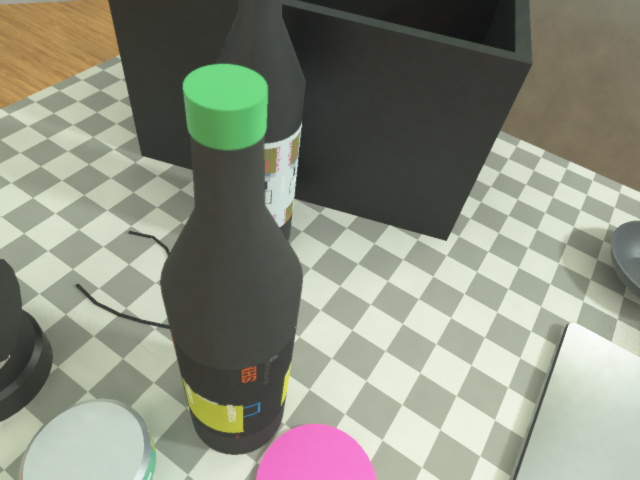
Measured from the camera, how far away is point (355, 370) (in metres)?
0.433

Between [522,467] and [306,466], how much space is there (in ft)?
0.566

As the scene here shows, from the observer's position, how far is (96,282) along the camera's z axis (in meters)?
0.462

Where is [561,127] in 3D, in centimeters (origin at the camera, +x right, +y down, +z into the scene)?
(48.7, -22.7, 96.6)

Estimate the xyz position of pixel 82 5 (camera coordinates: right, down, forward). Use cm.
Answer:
(-117.2, -115.7, 236.1)

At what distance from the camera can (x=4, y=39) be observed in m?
2.088

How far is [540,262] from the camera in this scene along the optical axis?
0.545m

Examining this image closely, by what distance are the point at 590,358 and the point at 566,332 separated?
31 mm

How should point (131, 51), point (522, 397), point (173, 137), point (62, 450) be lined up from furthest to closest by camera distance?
point (173, 137), point (131, 51), point (522, 397), point (62, 450)

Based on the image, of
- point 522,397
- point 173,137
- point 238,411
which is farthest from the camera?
point 173,137

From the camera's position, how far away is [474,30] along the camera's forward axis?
24.13 inches

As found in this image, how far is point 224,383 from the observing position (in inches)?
10.81

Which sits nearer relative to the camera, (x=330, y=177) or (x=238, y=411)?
(x=238, y=411)

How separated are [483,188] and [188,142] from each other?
1.218 ft

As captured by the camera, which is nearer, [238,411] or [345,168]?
[238,411]

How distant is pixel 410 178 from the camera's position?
0.499m

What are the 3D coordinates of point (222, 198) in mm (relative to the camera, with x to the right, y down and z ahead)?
(-40, -17, 194)

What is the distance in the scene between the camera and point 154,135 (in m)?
0.554

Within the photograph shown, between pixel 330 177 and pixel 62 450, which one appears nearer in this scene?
pixel 62 450

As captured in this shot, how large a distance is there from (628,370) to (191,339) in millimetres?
419

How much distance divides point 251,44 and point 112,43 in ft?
7.091

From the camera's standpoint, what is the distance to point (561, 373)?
0.441m

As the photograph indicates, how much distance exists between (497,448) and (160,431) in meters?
0.277
